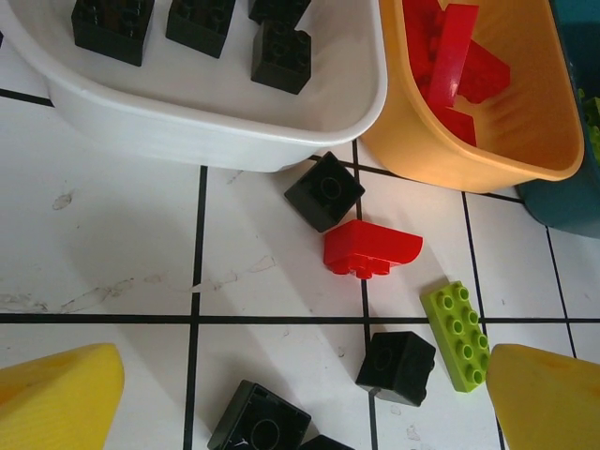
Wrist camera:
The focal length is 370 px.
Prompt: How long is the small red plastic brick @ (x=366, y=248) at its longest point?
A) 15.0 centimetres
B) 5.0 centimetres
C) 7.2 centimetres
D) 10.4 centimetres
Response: B)

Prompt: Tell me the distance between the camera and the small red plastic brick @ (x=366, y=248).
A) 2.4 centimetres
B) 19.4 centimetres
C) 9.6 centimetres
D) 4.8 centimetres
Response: B)

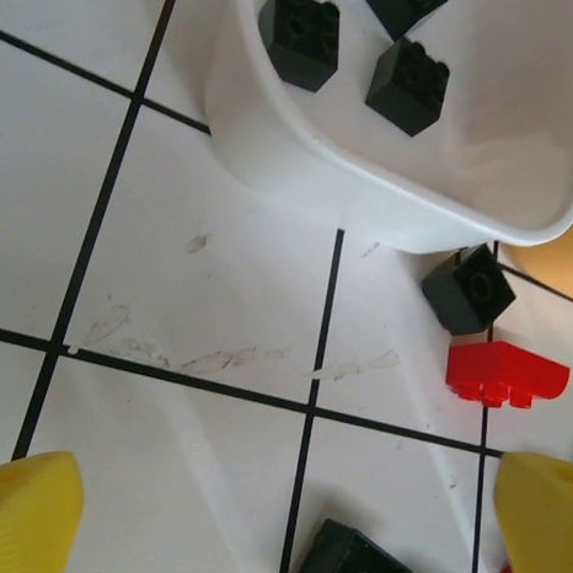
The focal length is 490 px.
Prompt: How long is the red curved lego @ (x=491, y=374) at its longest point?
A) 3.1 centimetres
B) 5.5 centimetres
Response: B)

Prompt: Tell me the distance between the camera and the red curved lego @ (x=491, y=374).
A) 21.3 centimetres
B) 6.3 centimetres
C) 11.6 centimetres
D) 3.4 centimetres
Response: A)

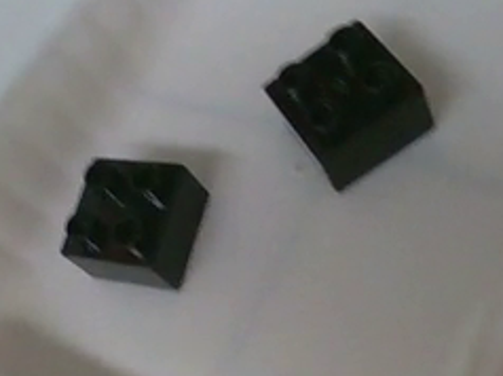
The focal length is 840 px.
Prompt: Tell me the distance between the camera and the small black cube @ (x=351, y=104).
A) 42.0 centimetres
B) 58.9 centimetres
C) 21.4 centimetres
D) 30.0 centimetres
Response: C)

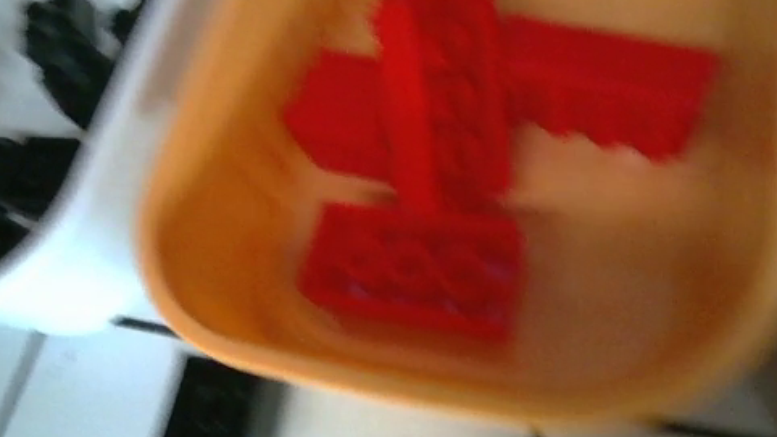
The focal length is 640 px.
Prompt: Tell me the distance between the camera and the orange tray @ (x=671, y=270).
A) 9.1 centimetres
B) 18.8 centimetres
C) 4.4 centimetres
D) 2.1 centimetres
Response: B)

